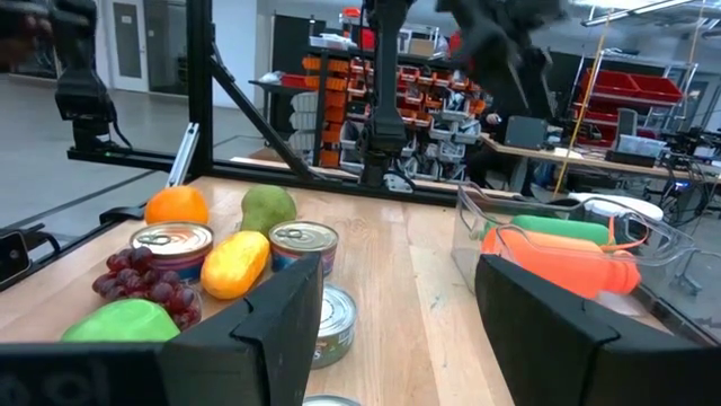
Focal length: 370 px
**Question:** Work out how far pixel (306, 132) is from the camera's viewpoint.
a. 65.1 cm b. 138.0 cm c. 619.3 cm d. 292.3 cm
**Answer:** d

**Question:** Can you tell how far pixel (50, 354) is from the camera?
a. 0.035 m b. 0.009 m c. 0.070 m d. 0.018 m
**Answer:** a

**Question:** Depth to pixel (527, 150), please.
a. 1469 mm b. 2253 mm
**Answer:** b

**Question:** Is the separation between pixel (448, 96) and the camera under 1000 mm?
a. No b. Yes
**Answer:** a

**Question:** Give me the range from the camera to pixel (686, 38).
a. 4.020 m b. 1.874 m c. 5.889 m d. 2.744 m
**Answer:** a

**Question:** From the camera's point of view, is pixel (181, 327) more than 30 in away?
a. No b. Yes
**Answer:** a

